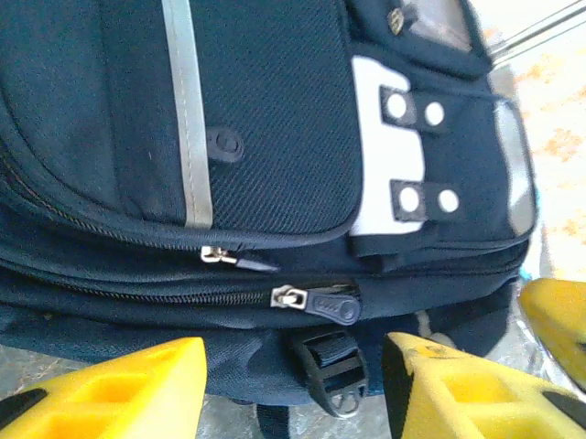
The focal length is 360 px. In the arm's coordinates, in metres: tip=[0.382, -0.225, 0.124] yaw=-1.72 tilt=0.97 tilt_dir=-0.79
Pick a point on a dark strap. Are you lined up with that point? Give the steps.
Dark strap: pixel (273, 418)
Spot straight below the gripper: (208, 345)
Gap right in the image ≈ 0.070 m
Gap up in the image ≈ -0.045 m
Image right, in the arm's axes = (cos(yaw), sin(yaw)) = (cos(-1.72), sin(-1.72)) = (-0.149, -0.989)
Image up, in the arm's axes = (-sin(yaw), cos(yaw)) = (0.989, -0.149)
Move = gap right × image right + gap up × image up = 0.070 × (-0.149, -0.989) + (-0.045) × (0.989, -0.149) = (-0.055, -0.063) m
Target = tip + move = (0.382, -0.225) + (-0.055, -0.063) = (0.327, -0.288) m
Distance to move = √((-0.055)² + (-0.063)²) = 0.084 m
Lined up (within 0.02 m)? 0.084 ≥ 0.02, so no
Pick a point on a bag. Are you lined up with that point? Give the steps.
Bag: pixel (298, 182)
Spot straight below the gripper: (208, 345)
Gap right in the image ≈ 0.037 m
Gap up in the image ≈ 0.069 m
Image right, in the arm's axes = (cos(yaw), sin(yaw)) = (cos(-1.72), sin(-1.72)) = (-0.149, -0.989)
Image up, in the arm's axes = (-sin(yaw), cos(yaw)) = (0.989, -0.149)
Move = gap right × image right + gap up × image up = 0.037 × (-0.149, -0.989) + 0.069 × (0.989, -0.149) = (0.063, -0.047) m
Target = tip + move = (0.382, -0.225) + (0.063, -0.047) = (0.445, -0.272) m
Distance to move = √(0.063² + (-0.047)²) = 0.079 m
Lined up (within 0.02 m)? 0.079 ≥ 0.02, so no
